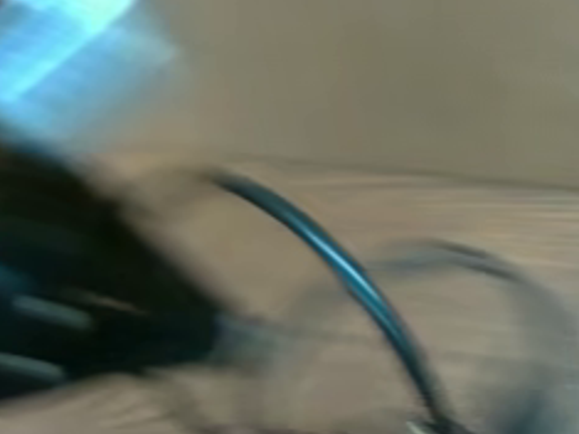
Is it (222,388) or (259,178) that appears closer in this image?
(222,388)

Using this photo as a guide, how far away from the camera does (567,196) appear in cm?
63.3

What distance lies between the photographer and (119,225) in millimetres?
238

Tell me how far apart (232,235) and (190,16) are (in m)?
0.19

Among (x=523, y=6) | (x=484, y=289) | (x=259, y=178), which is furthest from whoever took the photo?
(x=259, y=178)

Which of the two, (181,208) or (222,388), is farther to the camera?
(181,208)

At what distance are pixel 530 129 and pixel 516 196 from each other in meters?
0.07

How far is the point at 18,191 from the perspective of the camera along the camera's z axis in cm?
22.6

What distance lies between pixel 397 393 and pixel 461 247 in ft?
0.45

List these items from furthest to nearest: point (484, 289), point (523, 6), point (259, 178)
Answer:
point (259, 178), point (484, 289), point (523, 6)

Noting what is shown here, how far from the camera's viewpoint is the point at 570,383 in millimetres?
529

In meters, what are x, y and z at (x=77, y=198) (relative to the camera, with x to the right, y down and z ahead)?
(-0.058, -0.005, 0.233)

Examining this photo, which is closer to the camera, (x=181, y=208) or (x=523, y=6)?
(x=523, y=6)

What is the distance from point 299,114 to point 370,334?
207mm

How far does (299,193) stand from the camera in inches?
28.87

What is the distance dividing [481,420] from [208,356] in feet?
1.11

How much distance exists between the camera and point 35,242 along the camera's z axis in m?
0.22

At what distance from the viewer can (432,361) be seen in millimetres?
577

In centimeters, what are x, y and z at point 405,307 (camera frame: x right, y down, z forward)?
(9.2, 7.0, 61.6)

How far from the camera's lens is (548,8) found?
0.52 metres

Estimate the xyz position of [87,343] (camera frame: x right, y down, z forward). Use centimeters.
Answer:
(-5.6, 3.6, 23.2)

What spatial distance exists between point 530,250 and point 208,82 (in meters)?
0.32

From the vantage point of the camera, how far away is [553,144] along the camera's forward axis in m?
0.60
